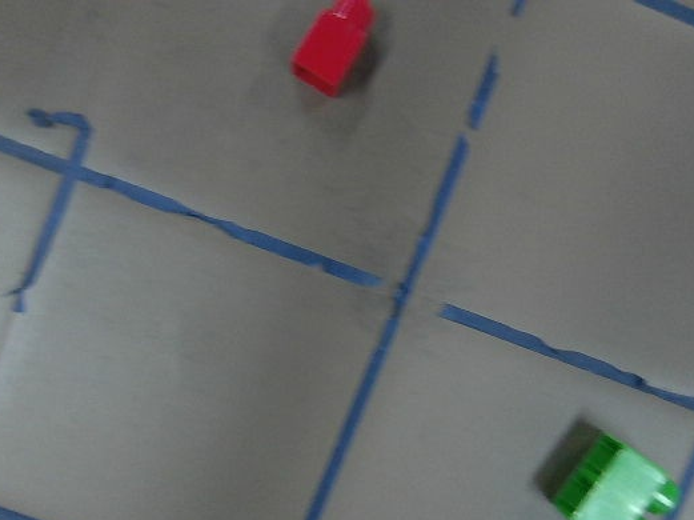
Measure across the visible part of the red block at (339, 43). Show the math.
Physical span: about 3.2 cm
Edges: (312, 28), (358, 54)
Span in the image = sqrt((358 - 312)^2 + (54 - 28)^2) = 53 px
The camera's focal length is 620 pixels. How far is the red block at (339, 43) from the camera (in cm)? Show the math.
Distance from the camera = focal length * physical span / span in the image = 620 * 3.2 / 53 = 37.4 cm
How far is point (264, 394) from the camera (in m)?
0.42
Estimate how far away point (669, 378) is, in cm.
43.0
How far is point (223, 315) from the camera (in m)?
0.42
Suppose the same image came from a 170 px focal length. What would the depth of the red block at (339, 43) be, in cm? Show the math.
Distance from the camera = focal length * physical span / span in the image = 170 * 3.2 / 53 = 10.3 cm
